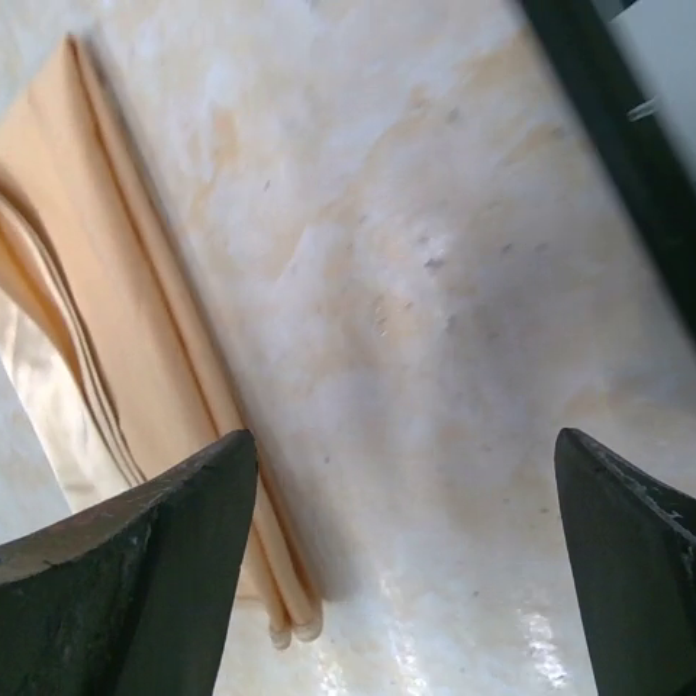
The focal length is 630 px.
from the fingertips, is the cloth near (39,224) under 0.1 m away

No

